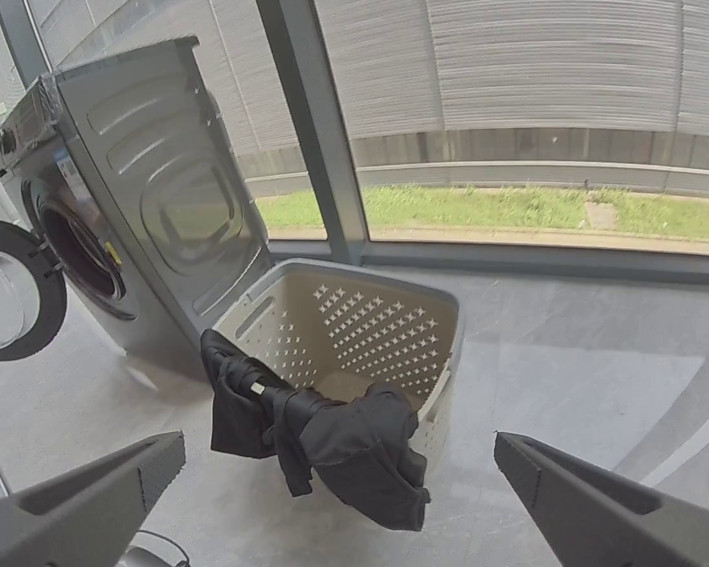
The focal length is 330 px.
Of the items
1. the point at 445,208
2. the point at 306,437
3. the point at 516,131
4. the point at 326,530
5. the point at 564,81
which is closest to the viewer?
the point at 306,437

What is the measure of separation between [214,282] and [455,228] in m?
0.760

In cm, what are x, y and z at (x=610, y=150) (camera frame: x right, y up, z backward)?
(68.8, 34.4, -72.6)

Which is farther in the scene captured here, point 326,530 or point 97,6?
point 97,6

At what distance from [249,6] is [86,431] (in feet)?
4.573

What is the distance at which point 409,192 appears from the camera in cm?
103.9

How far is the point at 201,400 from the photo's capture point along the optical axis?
2.825 feet

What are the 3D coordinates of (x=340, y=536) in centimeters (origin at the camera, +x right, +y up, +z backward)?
(-2.0, -48.3, -54.7)

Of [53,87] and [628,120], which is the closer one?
[53,87]

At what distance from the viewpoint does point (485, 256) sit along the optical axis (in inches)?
40.44

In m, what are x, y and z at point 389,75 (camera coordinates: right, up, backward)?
(0.099, 0.554, -0.796)

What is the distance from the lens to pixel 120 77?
0.482m

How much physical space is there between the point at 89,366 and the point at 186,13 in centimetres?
133.3

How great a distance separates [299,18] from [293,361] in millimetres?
842

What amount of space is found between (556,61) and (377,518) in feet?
3.189

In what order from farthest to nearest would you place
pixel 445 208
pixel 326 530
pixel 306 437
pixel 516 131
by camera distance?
pixel 445 208 > pixel 516 131 > pixel 326 530 > pixel 306 437

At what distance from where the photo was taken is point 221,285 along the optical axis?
2.651 feet

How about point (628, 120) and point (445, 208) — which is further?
point (445, 208)

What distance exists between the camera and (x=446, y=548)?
0.495 metres

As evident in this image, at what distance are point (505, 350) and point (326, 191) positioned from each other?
65.5 centimetres

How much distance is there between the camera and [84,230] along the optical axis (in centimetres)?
59.1

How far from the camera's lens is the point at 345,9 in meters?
0.703

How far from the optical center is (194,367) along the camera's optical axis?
83.8 centimetres
